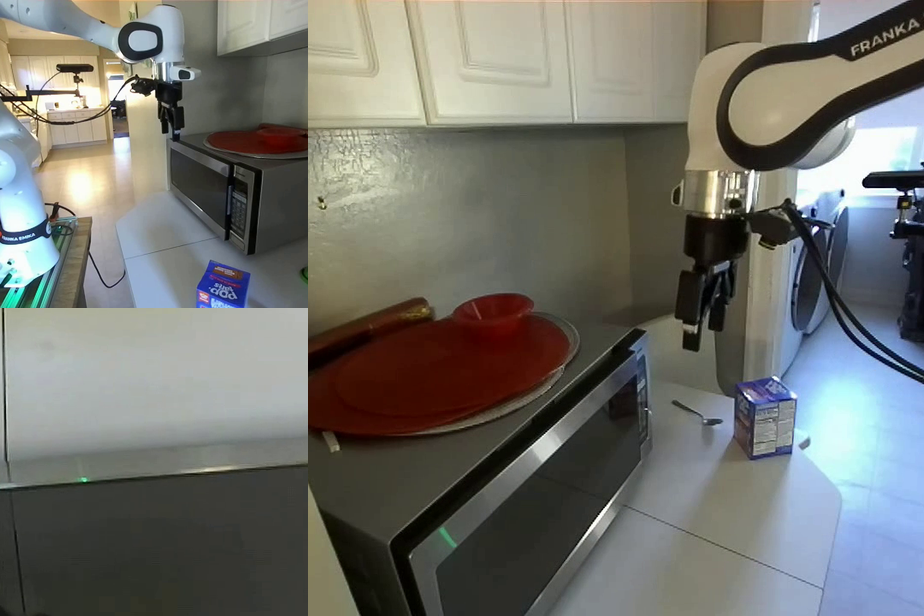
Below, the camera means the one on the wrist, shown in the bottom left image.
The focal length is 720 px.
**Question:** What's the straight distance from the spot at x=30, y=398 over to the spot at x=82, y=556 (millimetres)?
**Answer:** Around 154 millimetres.

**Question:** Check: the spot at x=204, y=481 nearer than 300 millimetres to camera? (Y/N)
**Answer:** N.

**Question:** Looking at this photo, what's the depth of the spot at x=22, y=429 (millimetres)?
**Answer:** That's 555 millimetres.

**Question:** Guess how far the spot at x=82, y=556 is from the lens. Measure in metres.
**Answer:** The depth is 0.447 metres.

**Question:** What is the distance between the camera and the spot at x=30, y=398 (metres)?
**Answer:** Depth: 0.546 metres.

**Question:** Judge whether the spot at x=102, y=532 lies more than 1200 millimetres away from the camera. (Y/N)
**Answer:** N.

